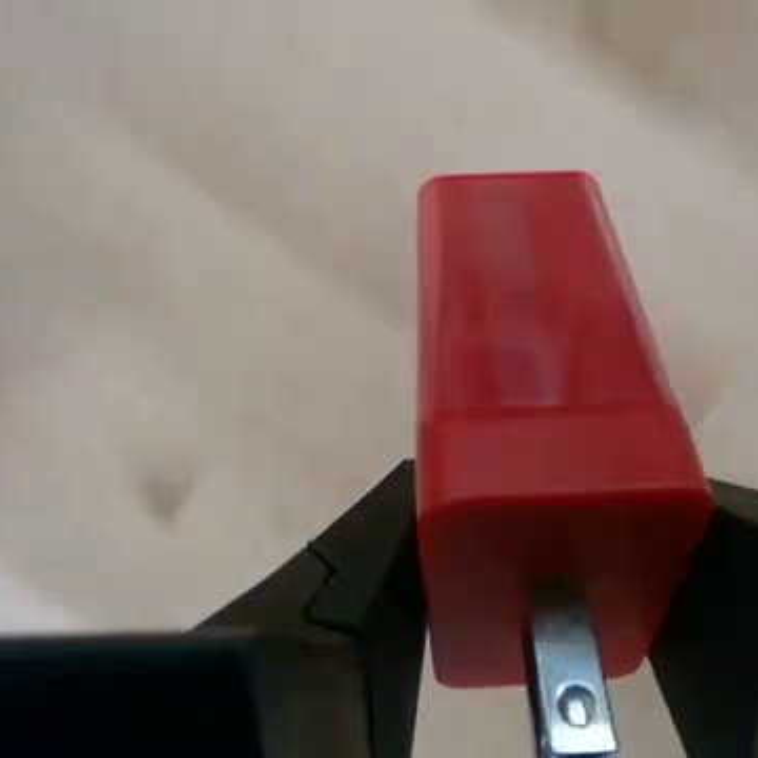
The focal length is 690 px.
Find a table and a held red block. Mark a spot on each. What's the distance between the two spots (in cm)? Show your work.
Table: pixel (112, 253), depth ≈ 21.3 cm
Held red block: pixel (542, 401), depth ≈ 7.4 cm
Difference across the image ≈ 12.5 cm
Depth difference = 21.3 - 7.4 = 13.9 cm
Total distance = √(difference across the image² + depth difference²) = √(12.5² + 13.9²) = 18.7 cm
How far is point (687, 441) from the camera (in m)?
0.072
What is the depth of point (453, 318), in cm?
8.2
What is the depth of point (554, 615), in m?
0.075
